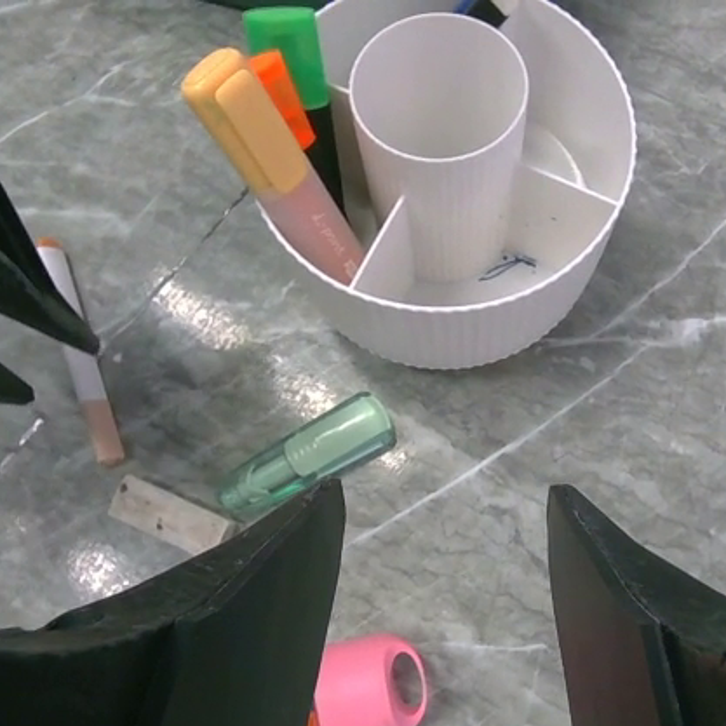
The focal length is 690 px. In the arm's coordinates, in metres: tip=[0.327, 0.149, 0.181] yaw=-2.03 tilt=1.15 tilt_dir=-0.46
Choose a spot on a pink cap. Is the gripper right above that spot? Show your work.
Pink cap: pixel (361, 709)
Spot straight below the gripper: (459, 557)
Offset right in the picture ≈ -0.035 m
Offset up in the picture ≈ -0.060 m
Picture right, in the arm's axes = (cos(yaw), sin(yaw)) = (cos(-2.03), sin(-2.03)) = (-0.443, -0.896)
Picture up, in the arm's axes = (-sin(yaw), cos(yaw)) = (0.896, -0.443)
Move = offset right · picture right + offset up · picture up = -0.035 · (-0.443, -0.896) + (-0.060) · (0.896, -0.443) = (-0.038, 0.058) m
Goal = tip + move = (0.327, 0.149) + (-0.038, 0.058) = (0.289, 0.207) m
Length of the move = √((-0.038)² + 0.058²) = 0.069 m
Lined up (within 0.02 m)? 0.069 ≥ 0.02, so no
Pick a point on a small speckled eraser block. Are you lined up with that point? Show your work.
Small speckled eraser block: pixel (145, 505)
Spot straight below the gripper: (459, 557)
Offset right in the picture ≈ -0.141 m
Offset up in the picture ≈ 0.021 m
Picture right, in the arm's axes = (cos(yaw), sin(yaw)) = (cos(-2.03), sin(-2.03)) = (-0.443, -0.896)
Picture up, in the arm's axes = (-sin(yaw), cos(yaw)) = (0.896, -0.443)
Move = offset right · picture right + offset up · picture up = -0.141 · (-0.443, -0.896) + 0.021 · (0.896, -0.443) = (0.081, 0.117) m
Goal = tip + move = (0.327, 0.149) + (0.081, 0.117) = (0.408, 0.266) m
Length of the move = √(0.081² + 0.117²) = 0.142 m
Lined up (within 0.02 m)? 0.142 ≥ 0.02, so no
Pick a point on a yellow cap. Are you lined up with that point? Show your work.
Yellow cap: pixel (221, 91)
Spot straight below the gripper: (459, 557)
Offset right in the picture ≈ -0.071 m
Offset up in the picture ≈ 0.130 m
Picture right, in the arm's axes = (cos(yaw), sin(yaw)) = (cos(-2.03), sin(-2.03)) = (-0.443, -0.896)
Picture up, in the arm's axes = (-sin(yaw), cos(yaw)) = (0.896, -0.443)
Move = offset right · picture right + offset up · picture up = -0.071 · (-0.443, -0.896) + 0.130 · (0.896, -0.443) = (0.148, 0.006) m
Goal = tip + move = (0.327, 0.149) + (0.148, 0.006) = (0.475, 0.155) m
Length of the move = √(0.148² + 0.006²) = 0.148 m
Lined up (within 0.02 m)? 0.148 ≥ 0.02, so no
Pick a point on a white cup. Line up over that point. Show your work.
White cup: pixel (439, 86)
Spot straight below the gripper: (459, 557)
Offset right in the picture ≈ -0.006 m
Offset up in the picture ≈ 0.171 m
Picture right, in the arm's axes = (cos(yaw), sin(yaw)) = (cos(-2.03), sin(-2.03)) = (-0.443, -0.896)
Picture up, in the arm's axes = (-sin(yaw), cos(yaw)) = (0.896, -0.443)
Move = offset right · picture right + offset up · picture up = -0.006 · (-0.443, -0.896) + 0.171 · (0.896, -0.443) = (0.156, -0.070) m
Goal = tip + move = (0.327, 0.149) + (0.156, -0.070) = (0.483, 0.079) m
Length of the move = √(0.156² + (-0.070)²) = 0.171 m
Lined up to begin with (within 0.02 m)? 0.171 ≥ 0.02, so no
